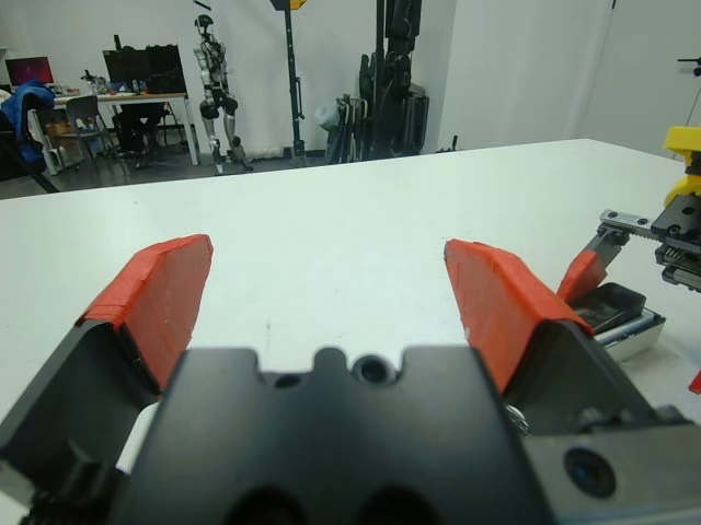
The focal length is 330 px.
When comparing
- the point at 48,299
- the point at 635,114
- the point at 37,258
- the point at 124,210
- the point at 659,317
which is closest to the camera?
the point at 659,317

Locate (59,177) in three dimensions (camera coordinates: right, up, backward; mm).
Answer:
(-2271, 822, -2742)

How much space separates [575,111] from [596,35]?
53.8cm

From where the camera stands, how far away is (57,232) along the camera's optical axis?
15.96 inches

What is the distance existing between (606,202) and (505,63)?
106.13 inches

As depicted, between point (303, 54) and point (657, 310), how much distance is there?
10.719ft

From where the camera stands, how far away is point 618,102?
235.1cm

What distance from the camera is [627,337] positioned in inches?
8.68

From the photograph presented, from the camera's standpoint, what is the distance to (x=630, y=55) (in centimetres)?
219.7

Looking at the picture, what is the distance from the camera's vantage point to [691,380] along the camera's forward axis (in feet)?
0.720

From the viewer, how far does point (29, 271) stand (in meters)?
0.328

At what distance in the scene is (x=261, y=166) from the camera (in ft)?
9.755

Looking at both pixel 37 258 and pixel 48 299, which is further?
pixel 37 258

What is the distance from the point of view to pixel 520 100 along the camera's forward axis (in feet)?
8.734

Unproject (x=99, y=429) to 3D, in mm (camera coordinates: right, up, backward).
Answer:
(-49, -33, -70)

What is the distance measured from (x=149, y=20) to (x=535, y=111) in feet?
11.458

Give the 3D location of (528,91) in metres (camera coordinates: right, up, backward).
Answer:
(1.595, 1.479, -2.626)

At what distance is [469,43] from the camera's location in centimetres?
247.0

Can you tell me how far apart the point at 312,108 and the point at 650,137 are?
258.5 cm

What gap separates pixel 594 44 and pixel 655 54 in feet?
1.698

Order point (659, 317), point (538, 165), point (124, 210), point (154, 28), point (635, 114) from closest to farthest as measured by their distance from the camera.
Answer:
point (659, 317), point (124, 210), point (538, 165), point (635, 114), point (154, 28)

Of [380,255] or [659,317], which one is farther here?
[380,255]

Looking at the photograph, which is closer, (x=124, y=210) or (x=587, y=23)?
(x=124, y=210)
